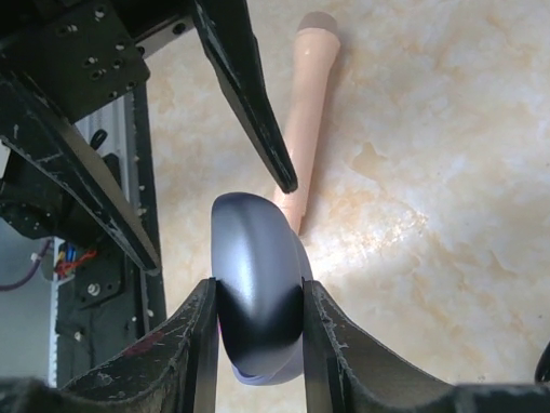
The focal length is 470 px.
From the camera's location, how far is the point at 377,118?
446 mm

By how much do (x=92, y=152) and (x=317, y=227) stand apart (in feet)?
0.91

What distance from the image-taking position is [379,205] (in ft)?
1.34

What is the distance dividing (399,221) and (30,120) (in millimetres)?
310

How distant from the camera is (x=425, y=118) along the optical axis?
16.61 inches

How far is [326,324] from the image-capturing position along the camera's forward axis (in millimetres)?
103

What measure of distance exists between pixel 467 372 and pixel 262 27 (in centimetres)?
45.0

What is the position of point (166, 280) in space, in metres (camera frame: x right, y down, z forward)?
(-0.114, 0.079, 0.492)

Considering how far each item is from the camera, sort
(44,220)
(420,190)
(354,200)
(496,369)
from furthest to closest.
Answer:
(44,220) > (354,200) > (420,190) > (496,369)

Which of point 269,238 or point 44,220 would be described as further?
point 44,220

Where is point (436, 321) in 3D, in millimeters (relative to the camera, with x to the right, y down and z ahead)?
(121, 87, 347)

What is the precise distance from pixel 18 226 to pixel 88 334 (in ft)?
0.45

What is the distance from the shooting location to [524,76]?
1.288ft

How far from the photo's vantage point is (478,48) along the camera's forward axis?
16.72 inches

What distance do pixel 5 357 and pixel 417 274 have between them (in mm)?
498

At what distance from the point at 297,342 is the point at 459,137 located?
314 millimetres

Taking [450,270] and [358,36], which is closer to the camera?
[450,270]

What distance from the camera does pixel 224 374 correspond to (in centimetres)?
41.4

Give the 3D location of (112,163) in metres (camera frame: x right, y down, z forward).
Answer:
(-0.209, -0.054, 0.606)

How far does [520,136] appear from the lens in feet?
1.23

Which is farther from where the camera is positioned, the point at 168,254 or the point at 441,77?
the point at 168,254

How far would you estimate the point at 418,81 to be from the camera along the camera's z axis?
1.446 feet

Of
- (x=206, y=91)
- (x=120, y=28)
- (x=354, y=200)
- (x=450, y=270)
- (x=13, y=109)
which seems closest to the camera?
(x=13, y=109)
